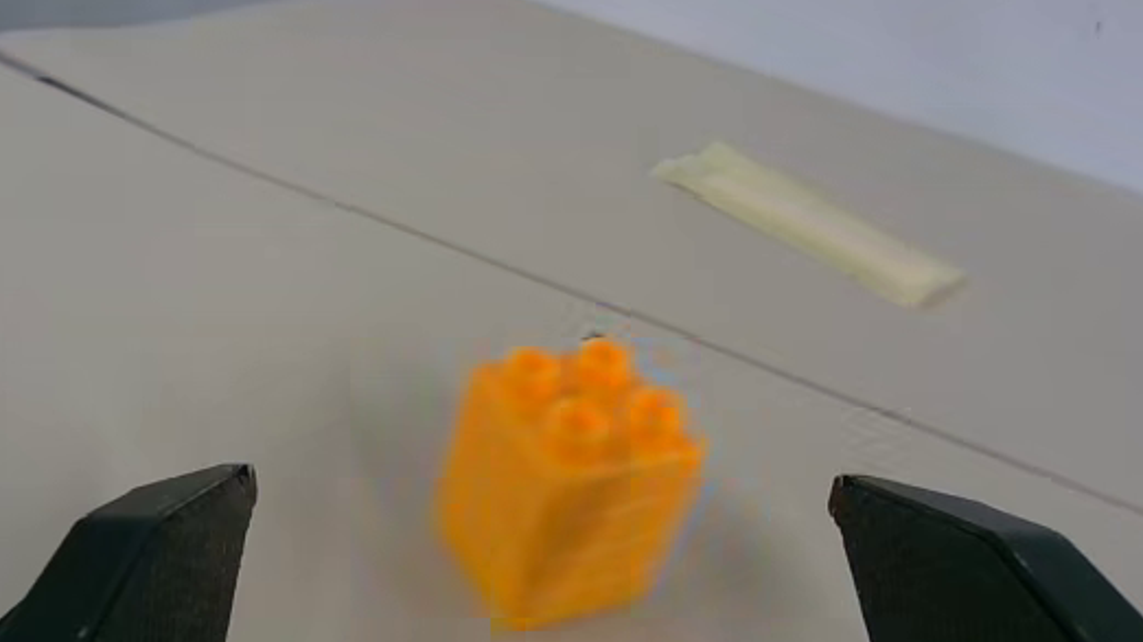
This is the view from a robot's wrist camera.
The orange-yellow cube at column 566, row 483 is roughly 5.1 cm across.
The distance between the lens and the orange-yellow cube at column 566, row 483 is 14.0 cm.
